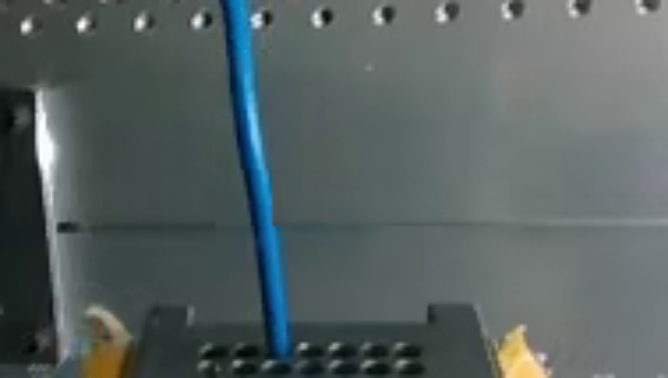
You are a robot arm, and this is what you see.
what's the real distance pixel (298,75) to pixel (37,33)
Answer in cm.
Around 9.1 cm.
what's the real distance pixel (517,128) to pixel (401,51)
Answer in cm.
Around 4.5 cm.
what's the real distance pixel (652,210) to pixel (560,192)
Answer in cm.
Around 2.9 cm.
